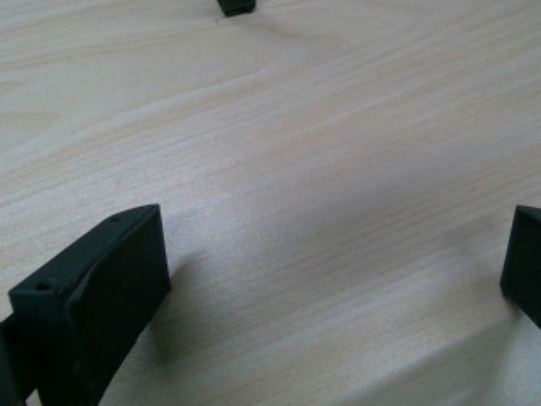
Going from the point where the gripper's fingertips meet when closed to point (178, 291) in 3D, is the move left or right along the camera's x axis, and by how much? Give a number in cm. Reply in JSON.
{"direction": "left", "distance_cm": 5.0}

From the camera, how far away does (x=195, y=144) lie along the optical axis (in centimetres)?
15.4

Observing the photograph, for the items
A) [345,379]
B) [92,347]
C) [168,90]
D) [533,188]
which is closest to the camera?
[92,347]

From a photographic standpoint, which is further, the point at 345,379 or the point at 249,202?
the point at 249,202

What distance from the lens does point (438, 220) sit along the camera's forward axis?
130 mm

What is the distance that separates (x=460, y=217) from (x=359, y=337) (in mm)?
59

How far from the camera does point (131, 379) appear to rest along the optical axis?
11.4 centimetres

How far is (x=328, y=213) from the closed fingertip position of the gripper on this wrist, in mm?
23

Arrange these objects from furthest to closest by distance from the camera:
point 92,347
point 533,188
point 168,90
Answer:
point 168,90, point 533,188, point 92,347

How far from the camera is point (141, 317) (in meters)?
0.09

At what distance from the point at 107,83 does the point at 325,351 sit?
149mm

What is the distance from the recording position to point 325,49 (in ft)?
0.58

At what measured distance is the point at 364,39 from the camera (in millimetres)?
177

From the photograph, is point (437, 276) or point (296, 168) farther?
point (296, 168)

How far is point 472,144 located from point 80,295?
5.72 inches

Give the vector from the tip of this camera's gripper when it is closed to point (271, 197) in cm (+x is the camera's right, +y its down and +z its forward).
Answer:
(-1.9, -1.0, 2.8)

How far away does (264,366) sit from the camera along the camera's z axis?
0.11 m

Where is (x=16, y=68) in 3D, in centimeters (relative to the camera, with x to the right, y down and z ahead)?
(-11.9, -6.3, 18.3)

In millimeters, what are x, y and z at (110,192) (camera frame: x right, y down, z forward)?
(-61, -4, 146)

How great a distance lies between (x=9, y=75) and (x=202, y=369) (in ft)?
0.54

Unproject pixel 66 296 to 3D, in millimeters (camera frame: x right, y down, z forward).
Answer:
(-35, 16, 66)

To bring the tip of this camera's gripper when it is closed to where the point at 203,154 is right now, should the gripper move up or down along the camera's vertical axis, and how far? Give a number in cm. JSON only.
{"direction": "up", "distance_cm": 2.7}

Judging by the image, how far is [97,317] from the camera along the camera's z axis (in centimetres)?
7.2

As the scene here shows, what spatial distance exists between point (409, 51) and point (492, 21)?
51 mm

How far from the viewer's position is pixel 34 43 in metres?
0.19

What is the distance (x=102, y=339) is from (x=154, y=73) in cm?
13.5

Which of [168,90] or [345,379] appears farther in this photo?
[168,90]
